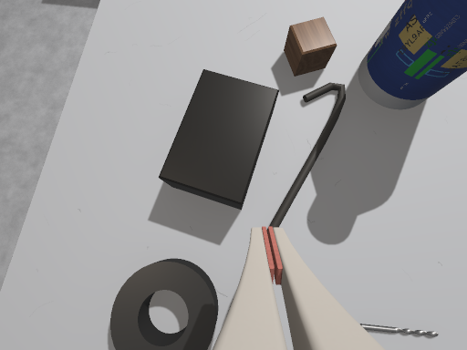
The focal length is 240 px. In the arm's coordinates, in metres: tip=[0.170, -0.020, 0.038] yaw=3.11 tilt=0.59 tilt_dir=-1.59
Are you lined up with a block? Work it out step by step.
Block: pixel (220, 138)
Spot straight below the gripper: (254, 233)
Error right in the image ≈ -0.025 m
Error up in the image ≈ 0.061 m
Image right, in the arm's axes = (cos(yaw), sin(yaw)) = (cos(3.11), sin(3.11)) = (-1.000, 0.032)
Image up, in the arm's axes = (-sin(yaw), cos(yaw)) = (-0.032, -1.000)
Move = error right * image right + error up * image up = -0.025 * (-1.000, 0.032) + 0.061 * (-0.032, -1.000) = (0.023, -0.062) m
Target = tip + move = (0.170, -0.020) + (0.023, -0.062) = (0.193, -0.082) m
Length of the move = sqrt(0.023^2 + (-0.062)^2) = 0.066 m
Lined up (within 0.02 m)? 0.066 >= 0.02, so no
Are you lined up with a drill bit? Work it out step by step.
Drill bit: pixel (398, 330)
Spot straight below the gripper: (254, 233)
Error right in the image ≈ 0.096 m
Error up in the image ≈ -0.062 m
Image right, in the arm's axes = (cos(yaw), sin(yaw)) = (cos(3.11), sin(3.11)) = (-1.000, 0.032)
Image up, in the arm's axes = (-sin(yaw), cos(yaw)) = (-0.032, -1.000)
Move = error right * image right + error up * image up = 0.096 * (-1.000, 0.032) + (-0.062) * (-0.032, -1.000) = (-0.094, 0.065) m
Target = tip + move = (0.170, -0.020) + (-0.094, 0.065) = (0.076, 0.045) m
Length of the move = sqrt((-0.094)^2 + 0.065^2) = 0.114 m
Lined up (within 0.02 m)? 0.114 >= 0.02, so no
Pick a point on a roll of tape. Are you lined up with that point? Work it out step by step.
Roll of tape: pixel (136, 313)
Spot straight below the gripper: (254, 233)
Error right in the image ≈ -0.076 m
Error up in the image ≈ -0.050 m
Image right, in the arm's axes = (cos(yaw), sin(yaw)) = (cos(3.11), sin(3.11)) = (-1.000, 0.032)
Image up, in the arm's axes = (-sin(yaw), cos(yaw)) = (-0.032, -1.000)
Move = error right * image right + error up * image up = -0.076 * (-1.000, 0.032) + (-0.050) * (-0.032, -1.000) = (0.078, 0.048) m
Target = tip + move = (0.170, -0.020) + (0.078, 0.048) = (0.248, 0.028) m
Length of the move = sqrt(0.078^2 + 0.048^2) = 0.092 m
Lined up (within 0.02 m)? 0.092 >= 0.02, so no
